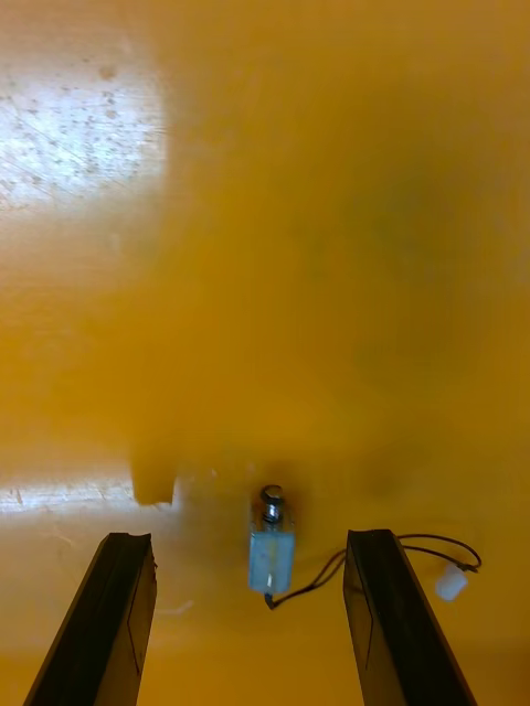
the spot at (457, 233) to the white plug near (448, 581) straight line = 10 cm.
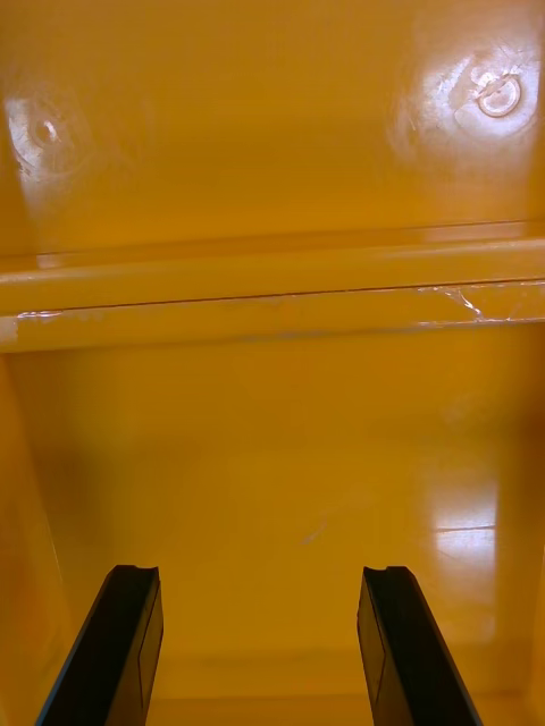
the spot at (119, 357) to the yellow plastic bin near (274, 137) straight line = 13 cm.
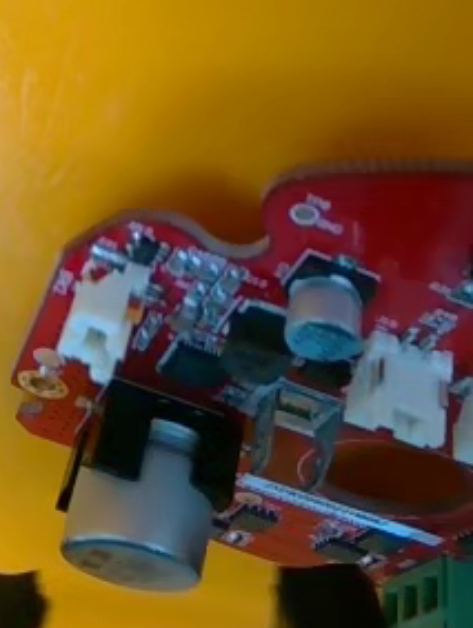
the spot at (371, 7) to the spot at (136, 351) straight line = 4 cm.
